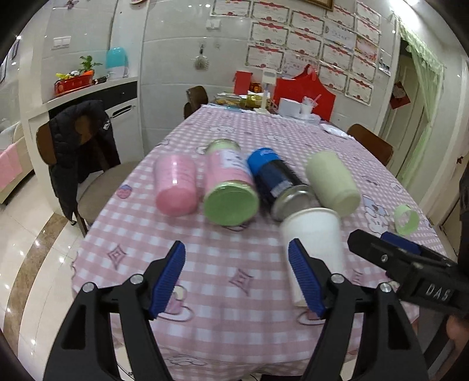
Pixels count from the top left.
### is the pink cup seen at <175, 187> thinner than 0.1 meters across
Yes

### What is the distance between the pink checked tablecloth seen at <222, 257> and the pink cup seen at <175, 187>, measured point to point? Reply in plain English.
Approximately 0.10 meters.

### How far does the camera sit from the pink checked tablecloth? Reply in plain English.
Roughly 0.20 meters from the viewpoint.

